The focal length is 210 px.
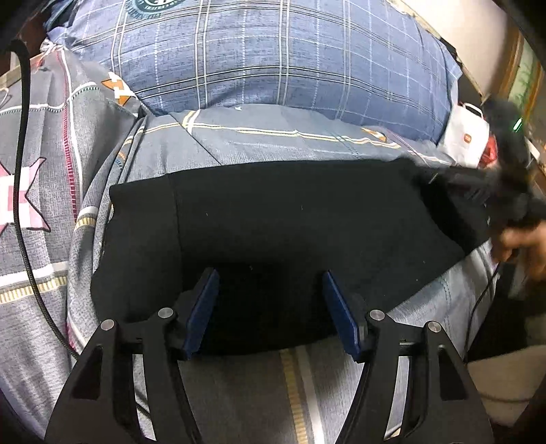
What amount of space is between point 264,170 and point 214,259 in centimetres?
8.3

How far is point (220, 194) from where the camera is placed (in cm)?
14.2

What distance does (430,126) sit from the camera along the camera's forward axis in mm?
530

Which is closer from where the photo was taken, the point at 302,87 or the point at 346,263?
the point at 346,263

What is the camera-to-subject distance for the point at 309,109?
0.410m

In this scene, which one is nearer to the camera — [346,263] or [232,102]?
[346,263]

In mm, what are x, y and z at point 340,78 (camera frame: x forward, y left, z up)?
(369, -157, 325)

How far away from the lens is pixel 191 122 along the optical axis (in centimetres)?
26.7

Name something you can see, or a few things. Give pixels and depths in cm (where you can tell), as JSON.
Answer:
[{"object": "bedsheet", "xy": [273, 137], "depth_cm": 25.9}, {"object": "pillow", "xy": [273, 55], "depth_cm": 30.5}, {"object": "matt black cable", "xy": [17, 170]}, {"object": "pants", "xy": [307, 219], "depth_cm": 14.6}, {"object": "glossy white bag", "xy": [465, 137]}]

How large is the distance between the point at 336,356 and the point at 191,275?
105 millimetres

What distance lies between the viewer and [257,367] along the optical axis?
10.2 cm

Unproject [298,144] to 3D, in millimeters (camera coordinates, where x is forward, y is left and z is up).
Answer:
(254, -36, 101)

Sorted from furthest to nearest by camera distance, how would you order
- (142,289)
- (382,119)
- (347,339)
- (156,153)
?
(382,119) → (156,153) → (142,289) → (347,339)

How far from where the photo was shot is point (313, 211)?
5.97 inches

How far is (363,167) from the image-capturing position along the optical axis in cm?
19.2

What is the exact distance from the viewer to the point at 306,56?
323 millimetres

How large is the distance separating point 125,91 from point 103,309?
350mm

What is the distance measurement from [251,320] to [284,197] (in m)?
0.088
